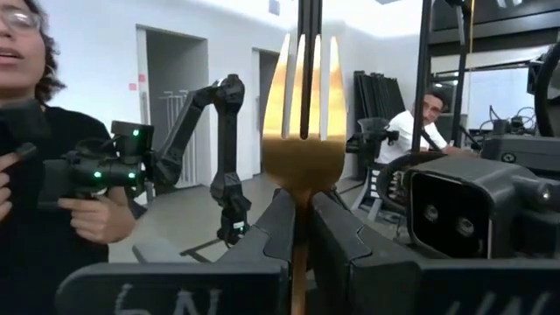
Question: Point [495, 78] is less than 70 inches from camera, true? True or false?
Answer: false

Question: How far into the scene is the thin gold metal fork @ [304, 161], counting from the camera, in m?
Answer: about 0.092 meters

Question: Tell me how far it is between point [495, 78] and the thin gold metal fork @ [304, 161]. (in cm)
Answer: about 429.3 centimeters

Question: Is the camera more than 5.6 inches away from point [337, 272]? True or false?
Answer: false

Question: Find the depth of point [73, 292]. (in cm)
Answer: about 3.6 centimeters

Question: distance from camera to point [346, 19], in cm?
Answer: about 404.6 centimeters

